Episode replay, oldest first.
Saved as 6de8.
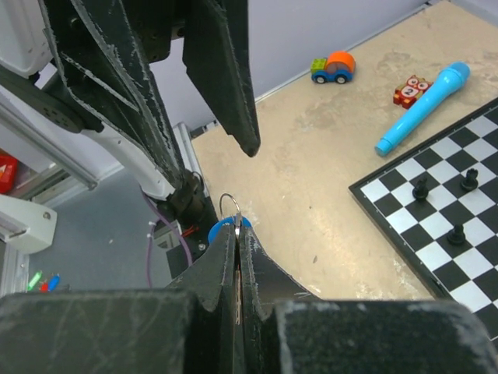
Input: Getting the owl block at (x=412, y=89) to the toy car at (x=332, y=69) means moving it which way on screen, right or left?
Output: Left
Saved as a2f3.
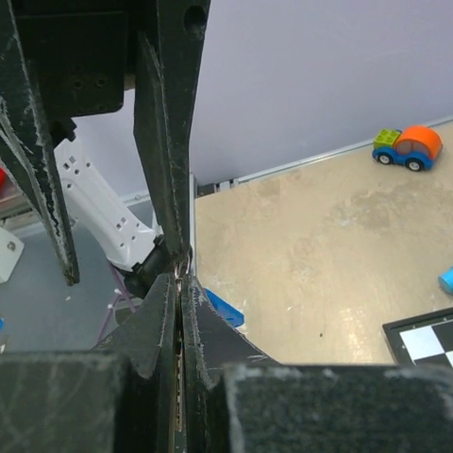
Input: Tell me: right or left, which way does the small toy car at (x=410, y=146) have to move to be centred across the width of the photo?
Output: Left
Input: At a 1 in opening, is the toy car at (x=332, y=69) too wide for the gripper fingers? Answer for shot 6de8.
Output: Yes
